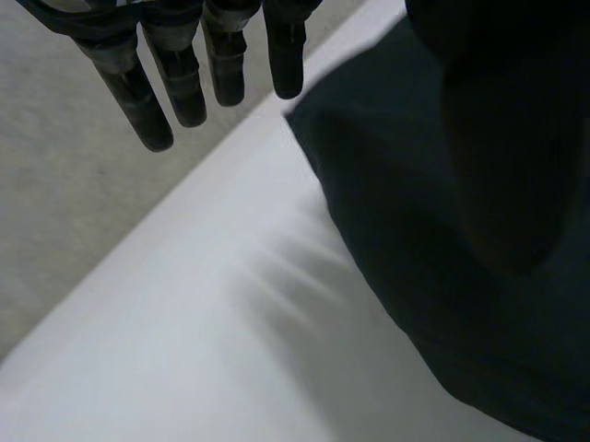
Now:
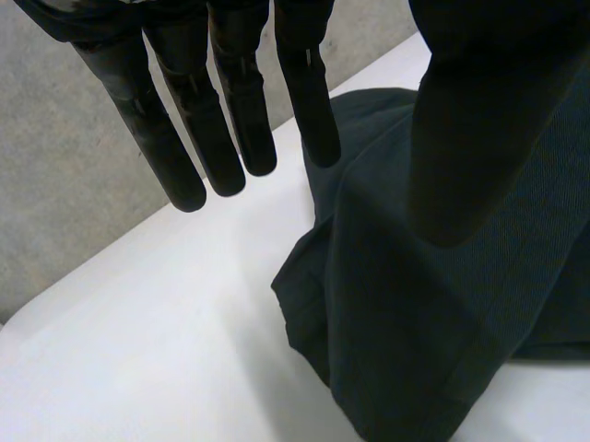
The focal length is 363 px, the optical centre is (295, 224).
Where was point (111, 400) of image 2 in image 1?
out of view
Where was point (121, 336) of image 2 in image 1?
[116, 372]
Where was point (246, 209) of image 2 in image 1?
[228, 208]
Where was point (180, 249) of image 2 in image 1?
[164, 264]
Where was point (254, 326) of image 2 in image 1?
[263, 333]
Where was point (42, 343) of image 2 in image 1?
[30, 396]
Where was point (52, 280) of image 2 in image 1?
[31, 324]
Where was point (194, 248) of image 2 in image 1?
[180, 260]
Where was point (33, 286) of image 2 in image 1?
[11, 335]
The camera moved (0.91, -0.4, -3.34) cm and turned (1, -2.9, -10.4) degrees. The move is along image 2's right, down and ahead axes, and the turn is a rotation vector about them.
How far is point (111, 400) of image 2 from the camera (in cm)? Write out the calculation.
In image 1: out of view, so can't triangulate
Depth by eye ~ 30.5 cm
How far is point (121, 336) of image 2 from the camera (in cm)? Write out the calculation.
In image 1: (116, 372)
Lens distortion: small
Corrected for the turn = (116, 372) rotated by (-1, 2.9, 10.4) degrees = (114, 343)
Disparity in x = 114 - 121 = -7 px, too small to triangulate
Depth by eye ~ 37.8 cm
